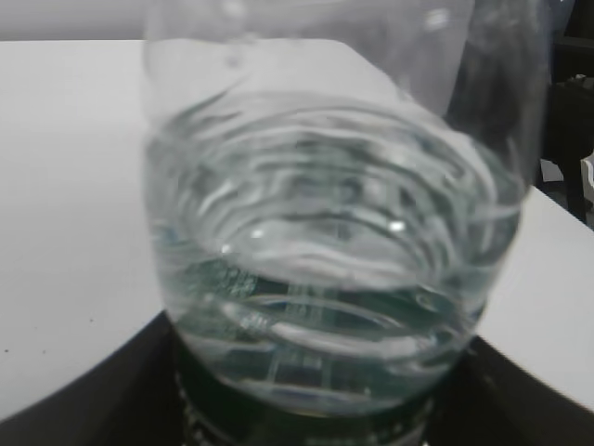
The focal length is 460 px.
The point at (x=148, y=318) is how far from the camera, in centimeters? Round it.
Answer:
approx. 17 cm
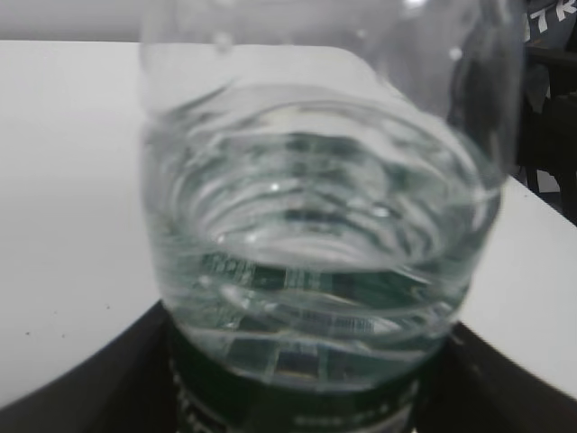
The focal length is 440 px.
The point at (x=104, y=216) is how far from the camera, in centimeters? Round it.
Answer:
approx. 22 cm
